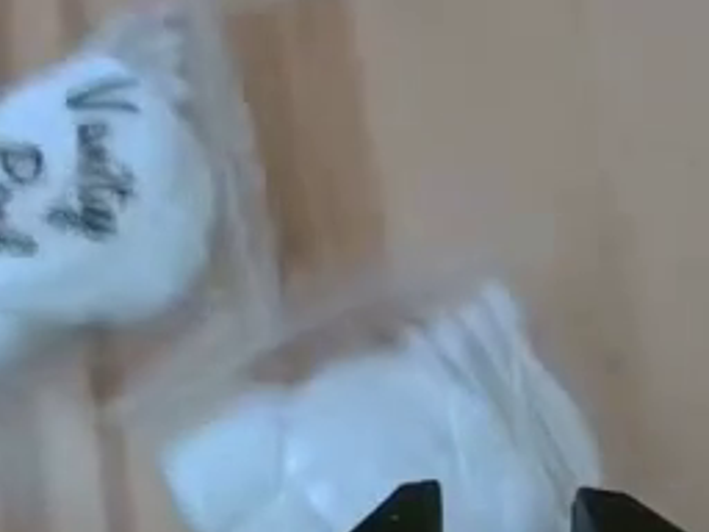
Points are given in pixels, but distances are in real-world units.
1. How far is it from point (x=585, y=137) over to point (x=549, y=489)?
about 74 mm
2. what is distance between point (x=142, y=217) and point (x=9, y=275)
about 31 mm
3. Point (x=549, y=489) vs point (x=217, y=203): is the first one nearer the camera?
yes
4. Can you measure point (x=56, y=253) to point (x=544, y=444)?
about 110 mm
